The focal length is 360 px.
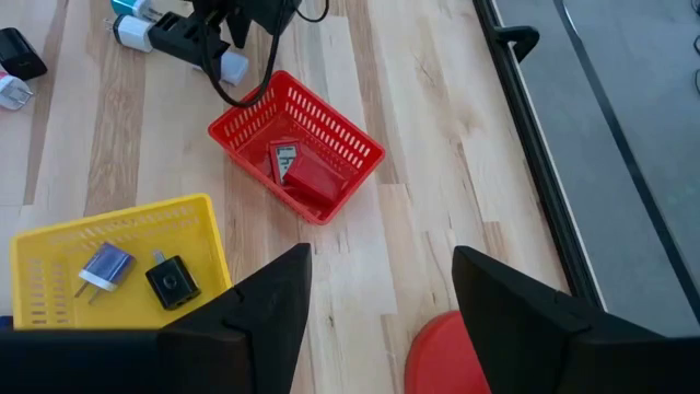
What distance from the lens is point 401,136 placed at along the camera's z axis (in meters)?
0.472

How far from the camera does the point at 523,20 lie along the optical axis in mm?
2011

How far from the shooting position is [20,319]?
0.264 meters

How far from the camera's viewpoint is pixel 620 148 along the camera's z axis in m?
1.826

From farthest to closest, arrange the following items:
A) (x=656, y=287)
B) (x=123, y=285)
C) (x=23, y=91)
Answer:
(x=656, y=287)
(x=23, y=91)
(x=123, y=285)

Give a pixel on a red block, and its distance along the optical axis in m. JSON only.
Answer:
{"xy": [314, 181], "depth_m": 0.387}

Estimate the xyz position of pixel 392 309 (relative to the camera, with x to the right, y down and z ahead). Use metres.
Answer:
(0.046, 0.119, 0.387)

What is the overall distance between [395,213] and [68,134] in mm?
372

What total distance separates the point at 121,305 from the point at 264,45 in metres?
0.355

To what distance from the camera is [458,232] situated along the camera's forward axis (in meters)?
0.438

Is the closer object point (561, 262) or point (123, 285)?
point (123, 285)

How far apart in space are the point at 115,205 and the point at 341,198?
9.19 inches

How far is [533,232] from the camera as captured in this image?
0.460 meters

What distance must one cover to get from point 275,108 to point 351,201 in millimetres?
143

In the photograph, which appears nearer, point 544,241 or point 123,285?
point 123,285

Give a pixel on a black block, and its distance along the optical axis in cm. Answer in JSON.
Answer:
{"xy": [173, 280], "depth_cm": 32.3}

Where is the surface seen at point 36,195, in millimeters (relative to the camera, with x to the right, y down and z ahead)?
(-312, -4, 352)

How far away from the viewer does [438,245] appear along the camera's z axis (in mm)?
425

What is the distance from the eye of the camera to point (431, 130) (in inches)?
19.12
